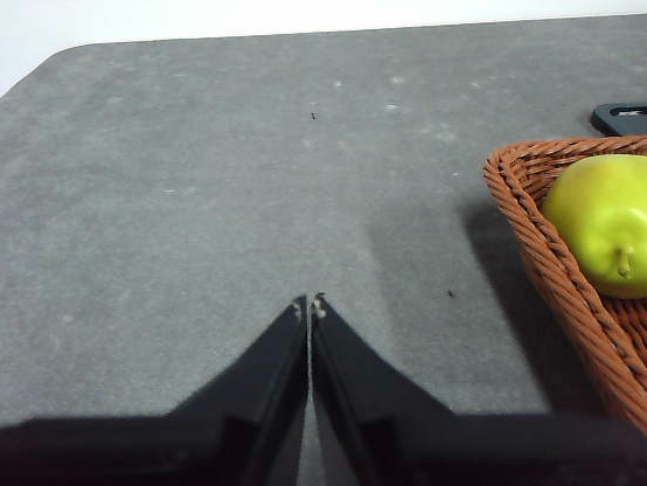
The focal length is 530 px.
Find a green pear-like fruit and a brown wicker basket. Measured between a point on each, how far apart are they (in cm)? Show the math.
Green pear-like fruit: pixel (614, 222), depth: about 23.3 cm
Brown wicker basket: pixel (533, 206), depth: about 25.4 cm
Gap in the image plane: about 2.7 cm
Depth gap = 25.4 - 23.3 = 2.1 cm
Distance = sqrt(gap in the image plane^2 + depth gap^2) = sqrt(2.7^2 + 2.1^2) = 3.4 cm
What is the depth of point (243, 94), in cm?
56.1
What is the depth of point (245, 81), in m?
0.594
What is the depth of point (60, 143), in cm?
48.2
